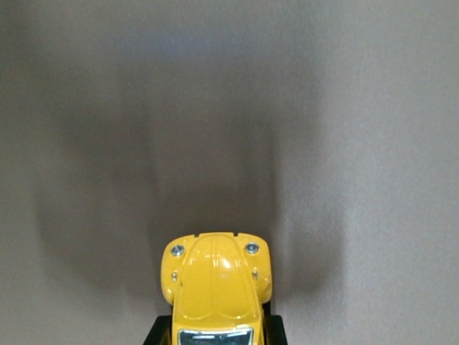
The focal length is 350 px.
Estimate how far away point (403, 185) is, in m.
0.152
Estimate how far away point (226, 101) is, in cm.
14.9
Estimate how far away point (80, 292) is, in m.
0.167
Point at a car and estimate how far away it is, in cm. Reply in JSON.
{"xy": [215, 273], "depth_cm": 13.7}
